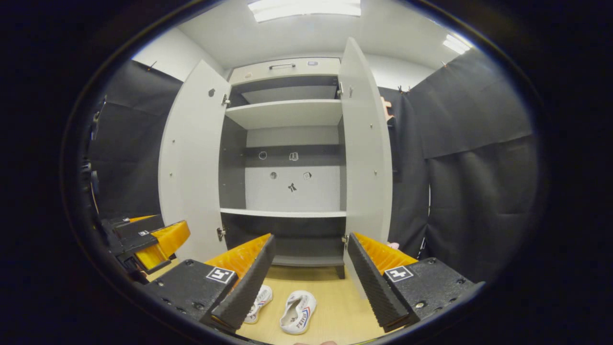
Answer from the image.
<question>distance from camera to the open grey shoe cabinet at (287, 158)? [cm] A rough figure will do.</question>
<answer>78 centimeters</answer>
<question>Quick one: depth of the point at (380, 131)? [cm] A rough figure will do.</question>
<answer>23 centimeters</answer>
<question>What distance is the point at (258, 126) from the camera at? [cm] A rough figure will do.</question>
<answer>76 centimeters</answer>
<question>Is the point at (248, 137) less than 38 centimeters from the camera?</question>
<answer>no</answer>
<question>Estimate the distance that separates the open grey shoe cabinet at (287, 158) and the point at (380, 131). [cm] A rough figure will do.</question>
<answer>59 centimeters</answer>
